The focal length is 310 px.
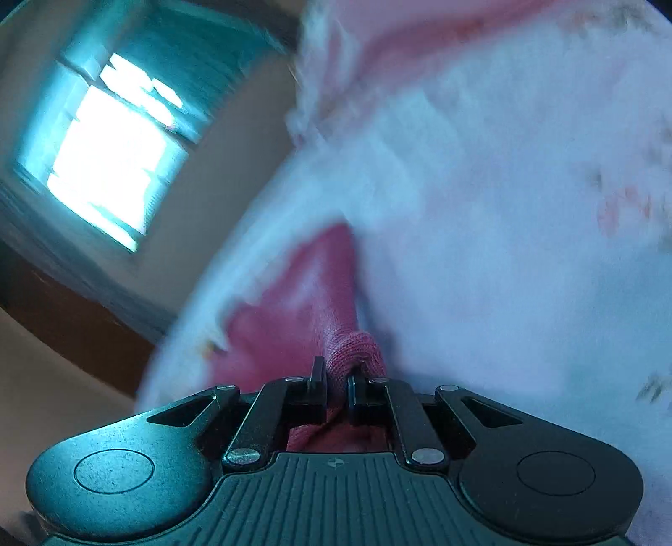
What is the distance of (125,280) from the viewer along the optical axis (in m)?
1.701

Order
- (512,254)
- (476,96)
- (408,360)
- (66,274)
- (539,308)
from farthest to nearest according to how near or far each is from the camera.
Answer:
(66,274) → (476,96) → (408,360) → (512,254) → (539,308)

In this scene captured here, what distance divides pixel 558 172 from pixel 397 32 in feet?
1.132

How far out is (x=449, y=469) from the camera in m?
0.053

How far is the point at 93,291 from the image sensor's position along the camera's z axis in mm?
1552

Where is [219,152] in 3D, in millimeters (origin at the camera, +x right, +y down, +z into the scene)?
(-600, -724, 1444)

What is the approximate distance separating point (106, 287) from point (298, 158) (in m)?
1.661

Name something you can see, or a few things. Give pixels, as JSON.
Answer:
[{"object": "garment", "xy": [303, 303]}, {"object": "bright window", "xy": [109, 155]}]

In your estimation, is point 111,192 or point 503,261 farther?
point 111,192

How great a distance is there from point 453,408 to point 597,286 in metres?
0.069

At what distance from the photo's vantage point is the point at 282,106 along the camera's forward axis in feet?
4.502

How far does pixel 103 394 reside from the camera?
2.011 metres

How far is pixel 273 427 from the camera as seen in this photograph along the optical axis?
0.067 metres

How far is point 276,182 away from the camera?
0.785m

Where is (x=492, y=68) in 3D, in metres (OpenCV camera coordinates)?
(0.144, -0.200, 0.201)

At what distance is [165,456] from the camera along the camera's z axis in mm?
50

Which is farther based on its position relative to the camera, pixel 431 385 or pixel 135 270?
pixel 135 270

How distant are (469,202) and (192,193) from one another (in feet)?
5.511
